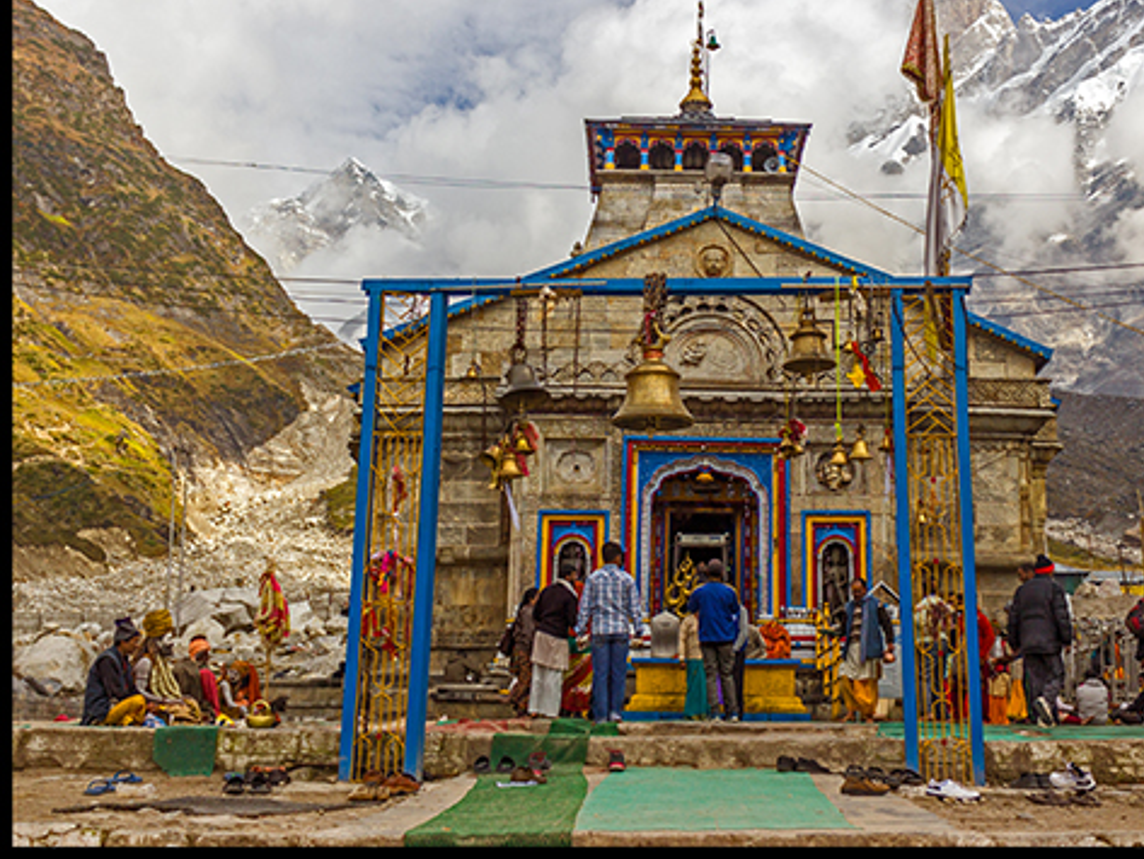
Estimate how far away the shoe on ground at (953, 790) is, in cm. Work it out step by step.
Edges: (925, 787), (980, 793)
True size ≈ 39.5 cm
Apparent size = √((980 − 925)² + (793 − 787)²) = 55 px
Focal length ≈ 1180 px
Depth = focal length × true size / apparent size = 1180 × 39.5 / 55 = 847.5 cm
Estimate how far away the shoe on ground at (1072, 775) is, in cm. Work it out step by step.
Edges: (1047, 778), (1096, 781)
True size ≈ 36.8 cm
Apparent size = √((1096 − 1047)² + (781 − 778)²) = 49 px
Depth = focal length × true size / apparent size = 1180 × 36.8 / 49 = 886.2 cm
